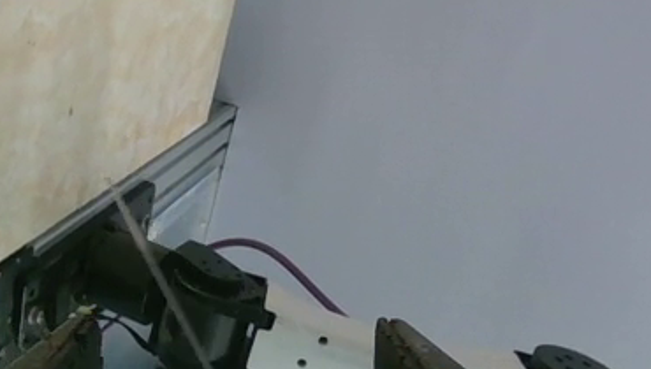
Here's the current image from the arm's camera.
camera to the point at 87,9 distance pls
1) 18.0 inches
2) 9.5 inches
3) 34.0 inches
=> 1
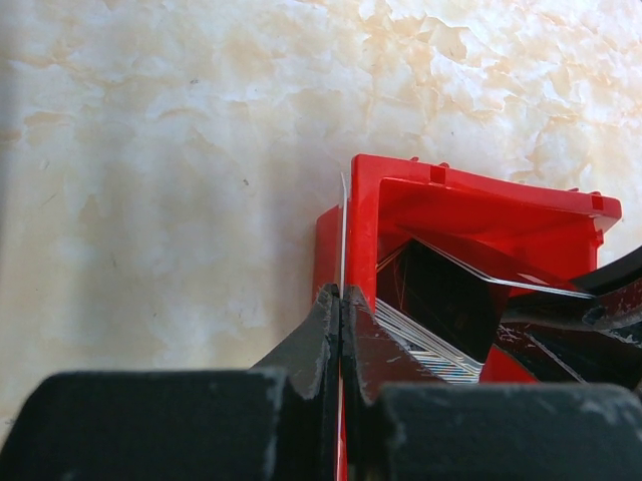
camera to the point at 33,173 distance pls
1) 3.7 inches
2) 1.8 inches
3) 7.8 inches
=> 3
